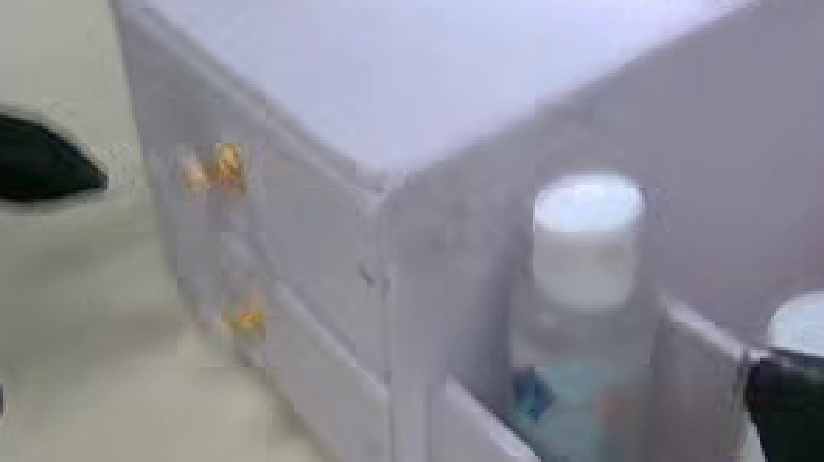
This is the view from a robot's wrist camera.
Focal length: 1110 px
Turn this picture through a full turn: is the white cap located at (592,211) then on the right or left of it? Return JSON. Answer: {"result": "right"}
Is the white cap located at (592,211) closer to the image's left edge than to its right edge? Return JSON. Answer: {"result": "no"}
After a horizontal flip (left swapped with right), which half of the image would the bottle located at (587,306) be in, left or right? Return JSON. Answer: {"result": "left"}
